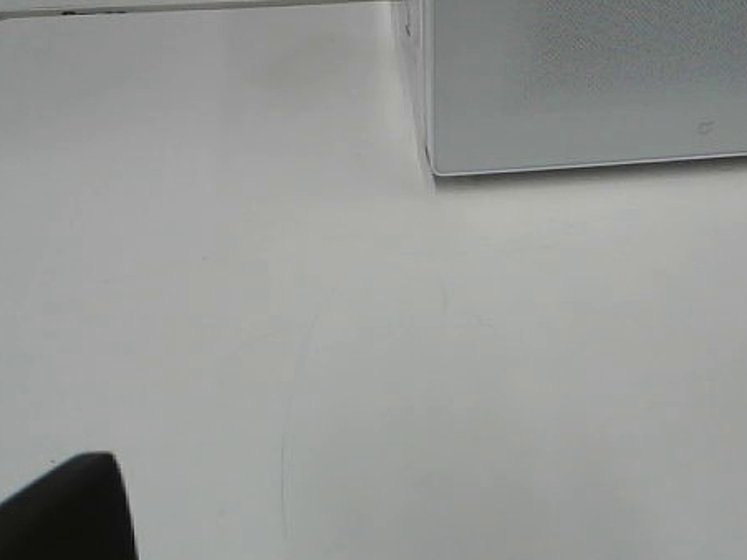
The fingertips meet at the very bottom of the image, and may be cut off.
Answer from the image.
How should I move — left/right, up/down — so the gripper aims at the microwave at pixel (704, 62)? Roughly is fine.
16 centimeters to the right, 5 centimeters up
